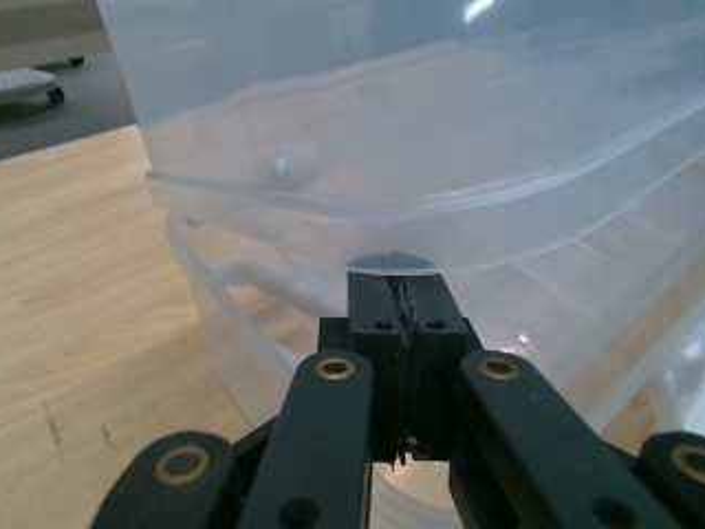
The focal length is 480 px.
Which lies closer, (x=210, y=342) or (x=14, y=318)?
(x=210, y=342)

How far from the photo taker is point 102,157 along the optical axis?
1.375 ft

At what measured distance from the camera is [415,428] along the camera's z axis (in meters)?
0.084

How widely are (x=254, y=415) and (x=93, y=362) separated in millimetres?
105

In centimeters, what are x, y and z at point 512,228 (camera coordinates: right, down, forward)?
(3.6, -0.8, 10.9)

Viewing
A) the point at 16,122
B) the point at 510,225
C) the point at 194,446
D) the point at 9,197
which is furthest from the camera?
the point at 16,122

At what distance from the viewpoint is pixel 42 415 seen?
0.244 meters

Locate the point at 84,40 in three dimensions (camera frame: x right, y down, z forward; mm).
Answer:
(-693, -578, 1206)

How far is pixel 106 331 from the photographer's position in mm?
286

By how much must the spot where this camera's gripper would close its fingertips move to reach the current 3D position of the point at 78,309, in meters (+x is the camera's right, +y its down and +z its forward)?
(-0.180, 0.021, 0.182)

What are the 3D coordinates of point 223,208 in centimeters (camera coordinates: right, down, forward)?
(-4.4, -1.9, 16.1)

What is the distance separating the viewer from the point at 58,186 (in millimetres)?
384

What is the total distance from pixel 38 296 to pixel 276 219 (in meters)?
0.250

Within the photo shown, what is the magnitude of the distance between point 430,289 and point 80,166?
410 millimetres

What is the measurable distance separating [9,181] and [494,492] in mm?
448

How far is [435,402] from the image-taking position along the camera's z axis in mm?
82

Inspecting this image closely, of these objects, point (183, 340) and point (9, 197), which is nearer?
point (183, 340)

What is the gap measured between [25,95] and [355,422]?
1.928 metres

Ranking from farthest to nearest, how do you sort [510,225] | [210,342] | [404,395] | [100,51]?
1. [100,51]
2. [210,342]
3. [510,225]
4. [404,395]

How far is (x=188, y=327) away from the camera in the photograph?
0.294m

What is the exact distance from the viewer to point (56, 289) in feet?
1.003

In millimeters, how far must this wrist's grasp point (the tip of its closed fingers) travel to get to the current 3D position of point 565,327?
228

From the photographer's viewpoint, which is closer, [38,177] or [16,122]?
[38,177]

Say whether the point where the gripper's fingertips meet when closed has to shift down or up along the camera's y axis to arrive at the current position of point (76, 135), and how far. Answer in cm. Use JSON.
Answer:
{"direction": "up", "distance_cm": 42.2}

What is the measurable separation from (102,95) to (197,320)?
1755 millimetres

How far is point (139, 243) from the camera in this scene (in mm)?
344

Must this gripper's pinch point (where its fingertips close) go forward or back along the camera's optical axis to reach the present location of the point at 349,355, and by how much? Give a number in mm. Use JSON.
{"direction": "back", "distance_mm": 37}
